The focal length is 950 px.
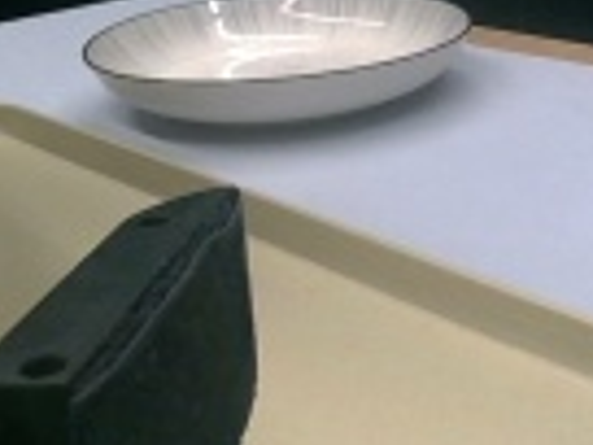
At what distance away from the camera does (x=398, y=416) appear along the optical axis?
21.7 cm

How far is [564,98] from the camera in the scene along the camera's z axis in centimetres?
41.9

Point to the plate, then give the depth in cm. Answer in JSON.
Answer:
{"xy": [276, 54], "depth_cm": 51.8}

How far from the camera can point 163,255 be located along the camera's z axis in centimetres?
8.5

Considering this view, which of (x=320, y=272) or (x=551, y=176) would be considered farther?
(x=551, y=176)

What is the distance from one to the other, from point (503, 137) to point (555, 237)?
9.5cm

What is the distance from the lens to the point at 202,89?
0.388m

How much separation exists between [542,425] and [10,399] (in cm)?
15.9

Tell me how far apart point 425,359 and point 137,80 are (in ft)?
0.701

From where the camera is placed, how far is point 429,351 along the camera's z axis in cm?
24.0

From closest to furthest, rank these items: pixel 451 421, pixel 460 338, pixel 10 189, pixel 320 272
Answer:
pixel 451 421
pixel 460 338
pixel 320 272
pixel 10 189

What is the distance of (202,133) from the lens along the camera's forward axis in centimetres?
42.0

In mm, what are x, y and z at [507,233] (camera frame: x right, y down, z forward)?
(68, 4, 300)

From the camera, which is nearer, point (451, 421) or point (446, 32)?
point (451, 421)

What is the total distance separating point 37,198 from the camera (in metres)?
0.368

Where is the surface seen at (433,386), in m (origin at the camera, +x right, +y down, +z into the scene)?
(0.033, 0.039, 0.225)

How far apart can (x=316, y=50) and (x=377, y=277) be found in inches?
10.46

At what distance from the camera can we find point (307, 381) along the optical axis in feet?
0.771
